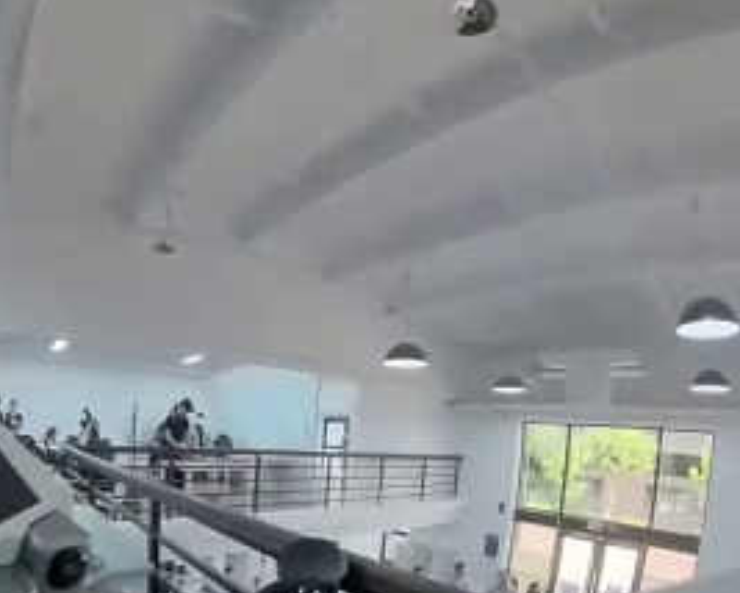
<question>Quick one: depth of point 372,162?</question>
<answer>3.77 m</answer>
<question>Figure out whether point 95,87 or point 109,242 is nearer the camera.</question>
<answer>point 95,87</answer>
<question>How far does the camera sit from point 320,297?</question>
<answer>5.67 m</answer>
<question>Does the camera see point 175,272 from a shorter distance than point 126,114?</question>
<answer>no</answer>
